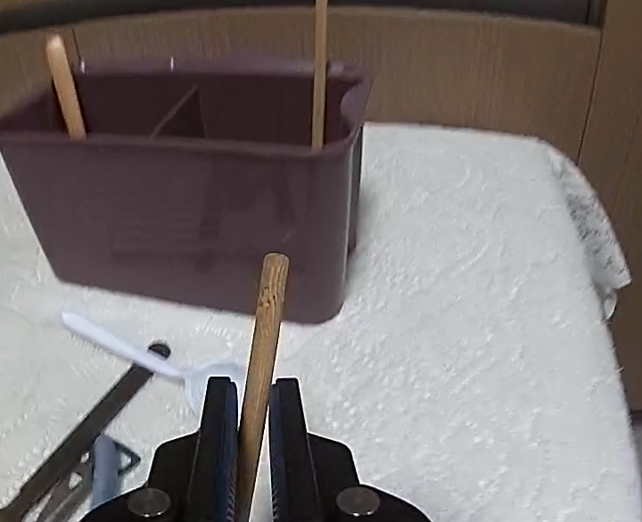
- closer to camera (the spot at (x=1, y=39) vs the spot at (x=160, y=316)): the spot at (x=160, y=316)
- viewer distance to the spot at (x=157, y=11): 40 centimetres
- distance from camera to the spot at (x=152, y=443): 23 centimetres
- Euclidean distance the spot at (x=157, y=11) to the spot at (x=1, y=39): 16 centimetres
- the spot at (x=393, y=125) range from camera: 43 centimetres
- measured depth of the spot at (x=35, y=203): 26 centimetres
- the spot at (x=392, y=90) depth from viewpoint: 42 centimetres
